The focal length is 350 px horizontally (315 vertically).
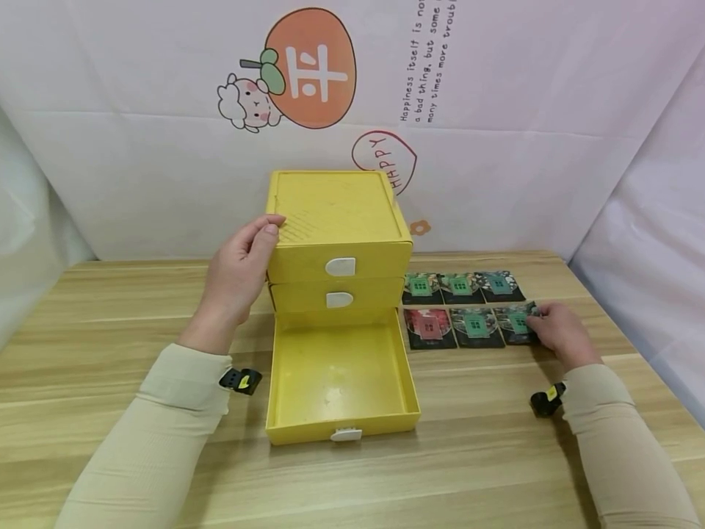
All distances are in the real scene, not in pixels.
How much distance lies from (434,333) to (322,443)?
257 millimetres

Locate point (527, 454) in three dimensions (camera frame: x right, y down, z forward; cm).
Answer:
(22.6, 27.4, 43.8)

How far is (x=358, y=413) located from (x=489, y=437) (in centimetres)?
17.8

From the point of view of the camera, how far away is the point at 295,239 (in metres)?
0.433

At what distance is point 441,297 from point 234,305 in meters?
0.408

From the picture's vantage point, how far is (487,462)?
1.404 ft

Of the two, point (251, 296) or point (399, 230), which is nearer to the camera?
point (251, 296)

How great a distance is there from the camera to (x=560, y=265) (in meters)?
0.743

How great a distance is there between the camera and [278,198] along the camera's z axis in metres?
0.503

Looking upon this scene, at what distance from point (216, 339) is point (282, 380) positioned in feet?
0.593

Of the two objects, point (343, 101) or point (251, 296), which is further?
point (343, 101)

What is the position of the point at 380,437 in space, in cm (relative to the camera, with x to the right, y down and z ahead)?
(3.7, 25.0, 45.3)

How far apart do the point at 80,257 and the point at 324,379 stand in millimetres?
568

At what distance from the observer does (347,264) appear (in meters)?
0.438

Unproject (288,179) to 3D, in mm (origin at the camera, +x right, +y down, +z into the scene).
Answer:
(-98, -146, 545)

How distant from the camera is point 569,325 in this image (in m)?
0.505

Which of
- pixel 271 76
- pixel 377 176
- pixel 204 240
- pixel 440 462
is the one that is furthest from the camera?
pixel 204 240

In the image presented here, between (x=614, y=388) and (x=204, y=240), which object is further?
(x=204, y=240)

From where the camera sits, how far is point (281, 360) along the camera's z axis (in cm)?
53.4

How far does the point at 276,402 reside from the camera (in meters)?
0.484

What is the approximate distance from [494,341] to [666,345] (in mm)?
291

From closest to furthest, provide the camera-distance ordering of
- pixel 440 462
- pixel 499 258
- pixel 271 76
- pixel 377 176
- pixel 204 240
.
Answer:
pixel 440 462 → pixel 271 76 → pixel 377 176 → pixel 204 240 → pixel 499 258

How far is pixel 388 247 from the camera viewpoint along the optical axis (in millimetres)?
438
